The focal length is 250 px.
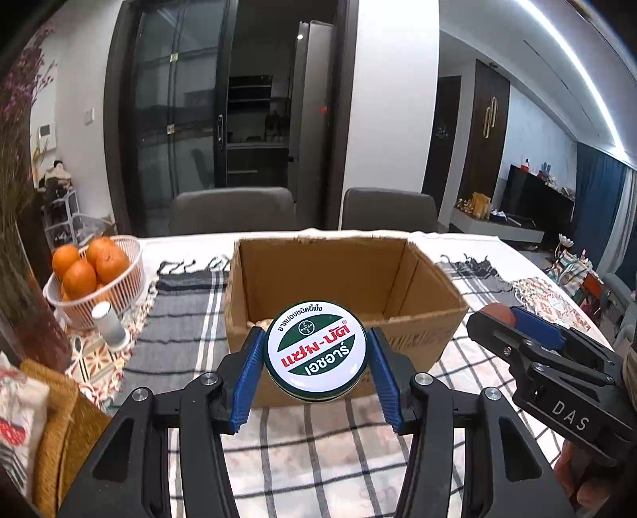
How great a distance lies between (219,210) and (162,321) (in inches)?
15.30

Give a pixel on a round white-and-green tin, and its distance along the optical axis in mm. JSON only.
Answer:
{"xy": [317, 349], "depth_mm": 103}

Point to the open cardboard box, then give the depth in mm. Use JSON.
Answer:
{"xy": [418, 323], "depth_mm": 202}

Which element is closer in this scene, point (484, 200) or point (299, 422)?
point (299, 422)

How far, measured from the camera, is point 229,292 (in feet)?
0.672

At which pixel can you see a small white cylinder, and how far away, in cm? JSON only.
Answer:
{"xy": [110, 325], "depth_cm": 26.7}

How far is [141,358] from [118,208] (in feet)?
5.106

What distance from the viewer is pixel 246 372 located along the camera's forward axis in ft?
0.266

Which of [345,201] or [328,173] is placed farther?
[328,173]

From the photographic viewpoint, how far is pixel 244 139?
3.067 metres

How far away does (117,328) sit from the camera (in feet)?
0.929

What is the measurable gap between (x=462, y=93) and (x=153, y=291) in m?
3.401

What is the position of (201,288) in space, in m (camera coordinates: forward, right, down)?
(0.439, -0.222, 0.035)

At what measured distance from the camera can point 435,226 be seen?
32.28 inches

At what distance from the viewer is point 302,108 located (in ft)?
4.451

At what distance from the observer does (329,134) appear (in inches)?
56.00

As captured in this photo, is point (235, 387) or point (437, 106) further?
point (437, 106)

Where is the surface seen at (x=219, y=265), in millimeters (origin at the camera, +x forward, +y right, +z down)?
(512, -212, -12)

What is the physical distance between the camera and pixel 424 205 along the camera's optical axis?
0.802 m

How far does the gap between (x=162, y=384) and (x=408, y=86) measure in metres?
1.779
